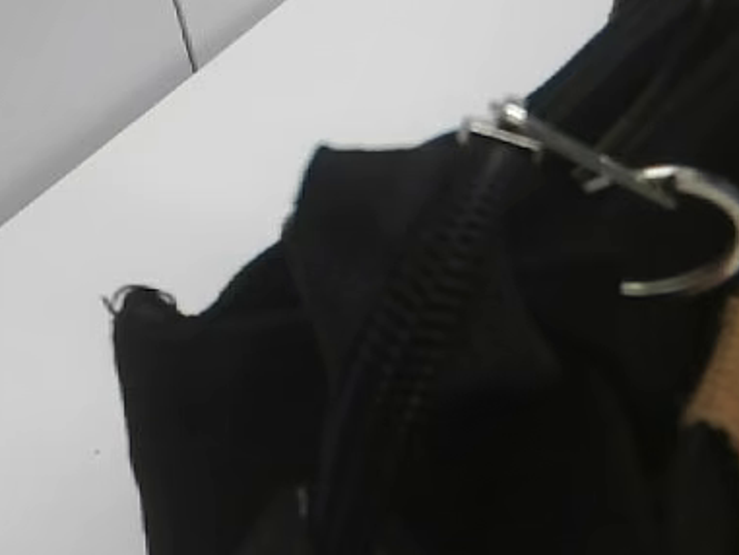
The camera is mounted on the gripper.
the surface at x=210, y=80 z-depth: 53.2 centimetres
Euclidean the surface at x=214, y=129–the surface at x=4, y=148: 10.8 centimetres
closer to camera (the surface at x=4, y=0 vs the surface at x=214, y=129): The surface at x=4, y=0
